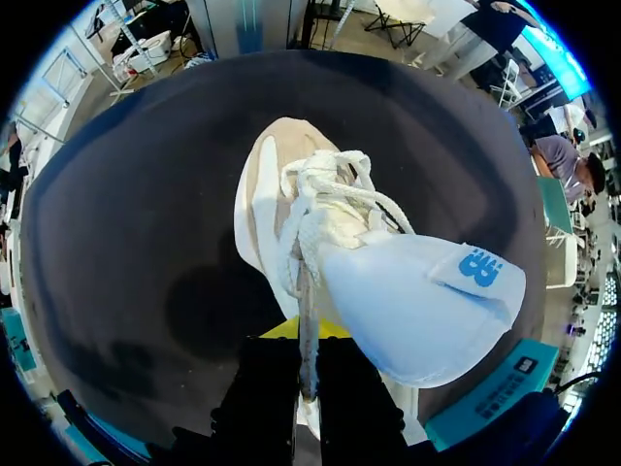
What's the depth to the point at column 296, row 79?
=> 217 millimeters
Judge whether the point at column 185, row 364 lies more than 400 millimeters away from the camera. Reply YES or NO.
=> NO
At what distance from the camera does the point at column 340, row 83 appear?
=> 224 millimeters
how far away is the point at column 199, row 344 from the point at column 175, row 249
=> 106 millimeters
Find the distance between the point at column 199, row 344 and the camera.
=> 178 millimeters
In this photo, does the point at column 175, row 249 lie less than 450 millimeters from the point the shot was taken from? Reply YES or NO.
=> YES
